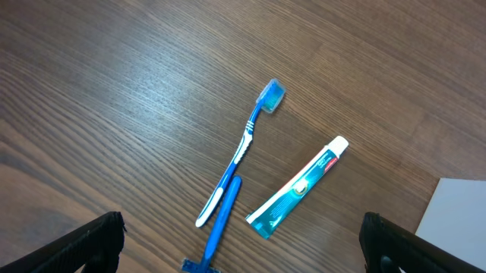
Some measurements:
Please report the distance between the lens and the toothpaste tube near [267, 217].
[A] 272mm
[B] 2310mm
[C] 555mm
[D] 1132mm
-> A
How far the fingers are from the slim blue handle near [230, 197]?
[A] 104mm
[B] 176mm
[C] 296mm
[D] 499mm
-> B
Give me the side offset to the toothpaste tube near [267, 217], measured from the fingertips.
[A] 27mm to the right
[B] 27mm to the left
-> A
